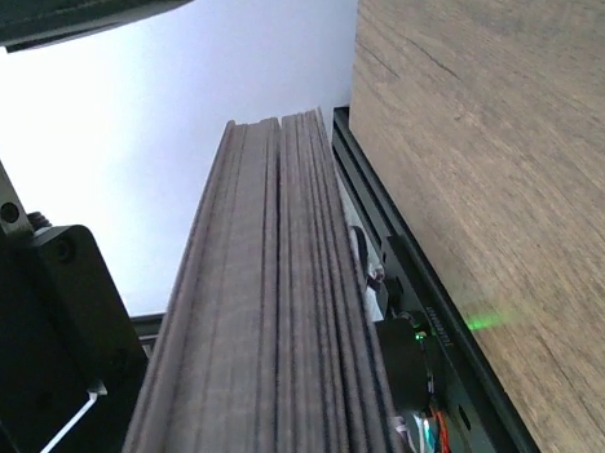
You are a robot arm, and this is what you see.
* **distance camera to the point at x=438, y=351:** 303 millimetres
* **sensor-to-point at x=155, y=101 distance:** 509 millimetres
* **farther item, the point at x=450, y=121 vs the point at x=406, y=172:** the point at x=406, y=172
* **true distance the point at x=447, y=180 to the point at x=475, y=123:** 45 millimetres
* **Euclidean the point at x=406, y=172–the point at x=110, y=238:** 388 millimetres
